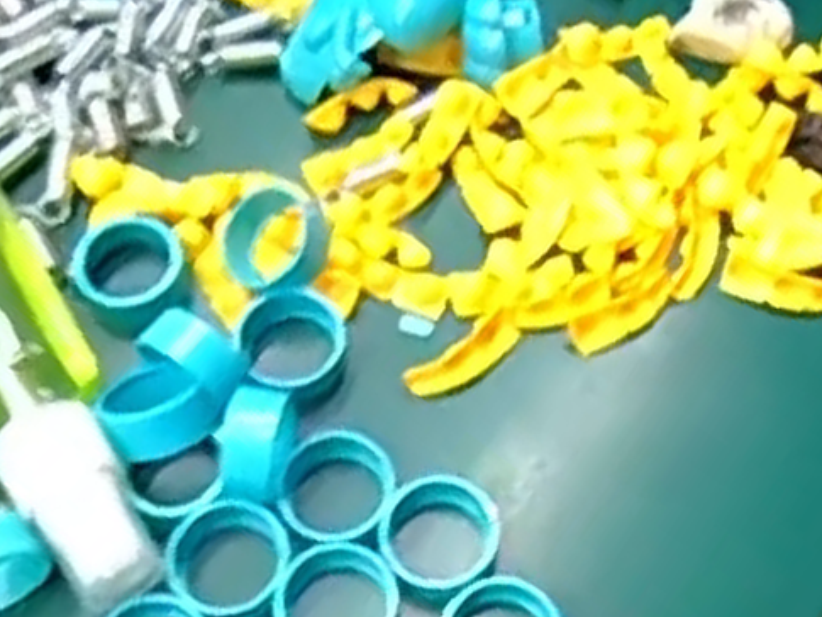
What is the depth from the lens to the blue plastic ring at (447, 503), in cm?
29.7
